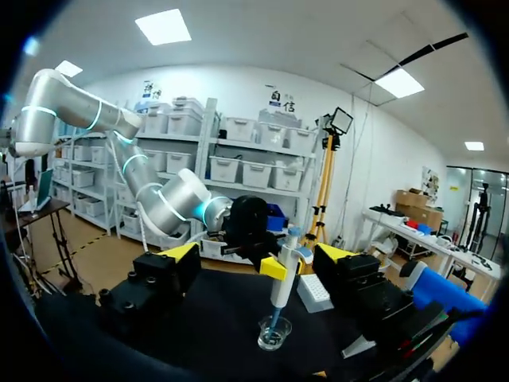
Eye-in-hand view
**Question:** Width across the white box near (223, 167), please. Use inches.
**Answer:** 9.8

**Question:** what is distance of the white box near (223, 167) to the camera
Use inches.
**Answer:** 61.9

